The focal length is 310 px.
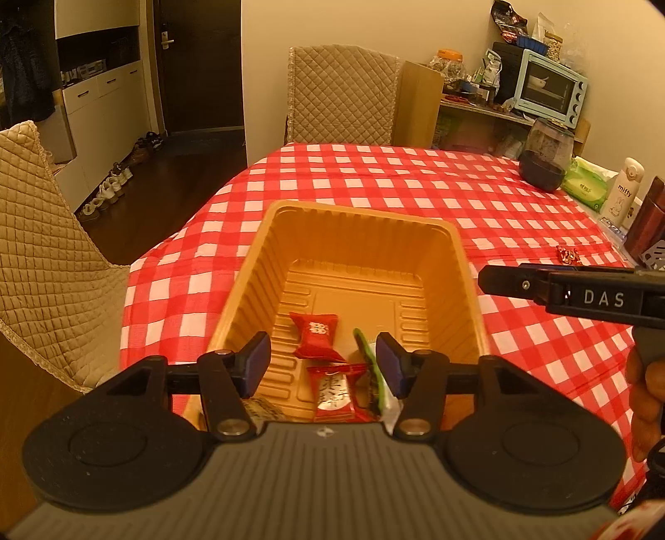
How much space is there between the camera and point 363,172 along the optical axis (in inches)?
21.89

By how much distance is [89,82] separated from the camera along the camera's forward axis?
1430 mm

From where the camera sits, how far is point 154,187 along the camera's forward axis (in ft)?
6.52

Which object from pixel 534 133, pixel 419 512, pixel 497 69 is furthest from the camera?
pixel 497 69

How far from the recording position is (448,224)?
0.34 meters

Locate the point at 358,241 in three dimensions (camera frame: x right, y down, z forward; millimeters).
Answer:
(39, -24, 353)

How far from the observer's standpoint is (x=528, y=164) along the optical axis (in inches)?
23.44

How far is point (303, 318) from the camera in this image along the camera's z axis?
0.28 m

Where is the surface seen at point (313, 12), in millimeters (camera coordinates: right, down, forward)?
(-47, -1077, 1012)

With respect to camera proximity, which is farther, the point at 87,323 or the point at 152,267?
the point at 87,323

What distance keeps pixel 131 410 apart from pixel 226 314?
6.93 inches

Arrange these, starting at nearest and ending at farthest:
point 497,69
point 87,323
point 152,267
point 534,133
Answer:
point 152,267 → point 534,133 → point 87,323 → point 497,69

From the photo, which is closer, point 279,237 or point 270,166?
point 279,237

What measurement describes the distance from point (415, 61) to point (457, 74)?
234 millimetres

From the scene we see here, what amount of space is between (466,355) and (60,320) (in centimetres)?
83.4

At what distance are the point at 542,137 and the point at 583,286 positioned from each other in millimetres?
646

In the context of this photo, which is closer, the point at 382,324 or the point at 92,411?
the point at 92,411

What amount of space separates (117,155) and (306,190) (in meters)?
2.40

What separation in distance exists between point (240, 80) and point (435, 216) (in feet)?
9.05

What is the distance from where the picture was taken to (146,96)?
2.32m

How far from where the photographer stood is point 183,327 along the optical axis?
0.959ft

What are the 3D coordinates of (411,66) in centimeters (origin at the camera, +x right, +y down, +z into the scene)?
(38.1, -85.4, 111.6)

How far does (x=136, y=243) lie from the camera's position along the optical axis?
59.87 inches
